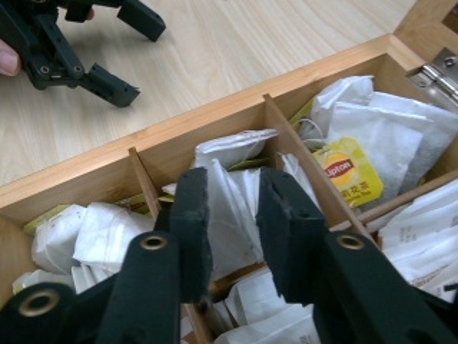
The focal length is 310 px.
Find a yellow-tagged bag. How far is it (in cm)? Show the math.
Pixel: (341, 158)
Edges: (332, 142), (368, 200)
Size in the image = √((368 − 332)² + (200 − 142)²) = 68 px
Real size ≈ 3.1 cm
Depth = focal length × real size ÷ size in the image = 310 × 3.1 ÷ 68 = 14.1 cm
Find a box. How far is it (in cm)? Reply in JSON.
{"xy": [139, 162], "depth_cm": 14.5}
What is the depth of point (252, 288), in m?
0.118
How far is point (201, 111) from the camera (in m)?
0.153
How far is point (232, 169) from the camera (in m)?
0.160
